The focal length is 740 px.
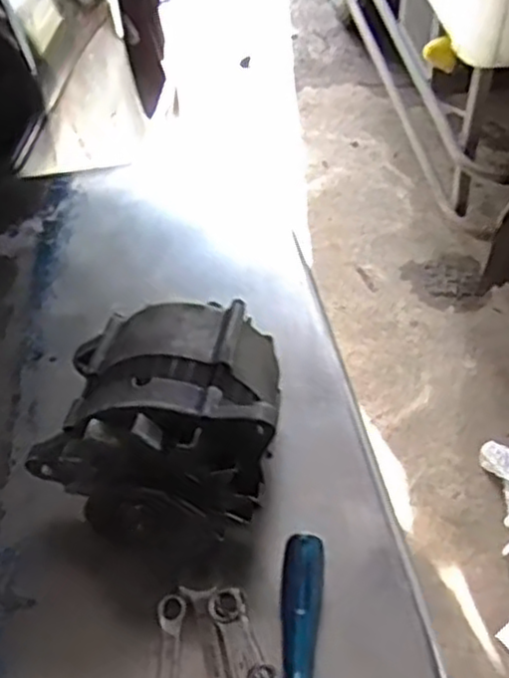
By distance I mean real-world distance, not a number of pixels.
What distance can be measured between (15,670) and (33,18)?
74.1cm

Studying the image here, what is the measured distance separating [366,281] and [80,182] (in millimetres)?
1386

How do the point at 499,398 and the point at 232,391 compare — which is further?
the point at 499,398

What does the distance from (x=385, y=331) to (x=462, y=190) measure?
419 mm

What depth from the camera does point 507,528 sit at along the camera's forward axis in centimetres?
151.1

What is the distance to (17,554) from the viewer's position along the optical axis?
52.2cm

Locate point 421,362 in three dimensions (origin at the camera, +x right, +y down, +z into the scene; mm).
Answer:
(427, 61, 1860)

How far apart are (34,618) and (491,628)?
1.141m

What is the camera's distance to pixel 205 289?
0.695 meters

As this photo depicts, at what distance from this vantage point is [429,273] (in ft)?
7.043

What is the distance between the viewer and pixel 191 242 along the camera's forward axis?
29.03 inches

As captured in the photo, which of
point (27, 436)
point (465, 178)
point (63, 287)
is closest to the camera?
point (27, 436)

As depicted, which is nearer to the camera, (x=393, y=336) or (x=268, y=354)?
(x=268, y=354)

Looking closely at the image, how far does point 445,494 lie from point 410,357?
42.6 cm

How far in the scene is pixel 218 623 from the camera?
0.465 metres

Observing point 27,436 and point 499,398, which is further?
point 499,398

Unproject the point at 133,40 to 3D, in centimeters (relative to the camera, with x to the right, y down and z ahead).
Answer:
(-24.1, -59.9, 149.6)

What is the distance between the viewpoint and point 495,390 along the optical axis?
5.795 ft

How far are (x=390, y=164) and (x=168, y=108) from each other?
121.6 cm

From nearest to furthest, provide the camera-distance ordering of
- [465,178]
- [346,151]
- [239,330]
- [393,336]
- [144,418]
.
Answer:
[144,418] → [239,330] → [465,178] → [393,336] → [346,151]

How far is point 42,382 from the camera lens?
628 mm

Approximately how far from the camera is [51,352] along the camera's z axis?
0.646 metres

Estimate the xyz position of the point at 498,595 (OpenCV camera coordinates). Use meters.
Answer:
(0.480, 0.505, 1.422)
